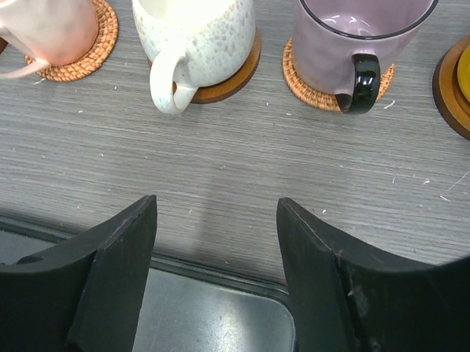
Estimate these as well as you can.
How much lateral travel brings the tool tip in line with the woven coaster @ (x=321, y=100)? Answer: 3.6 in right
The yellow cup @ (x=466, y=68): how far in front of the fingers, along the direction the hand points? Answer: 5.2 in
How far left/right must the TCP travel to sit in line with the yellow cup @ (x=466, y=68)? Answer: 7.7 in right
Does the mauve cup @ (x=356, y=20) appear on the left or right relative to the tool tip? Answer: right
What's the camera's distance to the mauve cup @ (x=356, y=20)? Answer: 10.9 in
